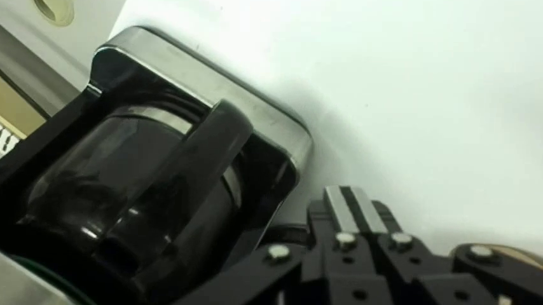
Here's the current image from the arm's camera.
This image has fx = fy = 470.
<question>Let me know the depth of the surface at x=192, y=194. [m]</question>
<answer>0.267</answer>
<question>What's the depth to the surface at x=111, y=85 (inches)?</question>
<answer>15.7</answer>
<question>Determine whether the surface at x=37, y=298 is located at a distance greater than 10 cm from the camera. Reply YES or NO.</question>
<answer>YES.</answer>
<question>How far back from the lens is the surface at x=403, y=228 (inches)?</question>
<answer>16.9</answer>
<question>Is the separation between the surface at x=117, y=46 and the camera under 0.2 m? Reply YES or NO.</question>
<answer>NO.</answer>
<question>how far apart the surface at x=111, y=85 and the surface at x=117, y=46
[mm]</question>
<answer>36</answer>
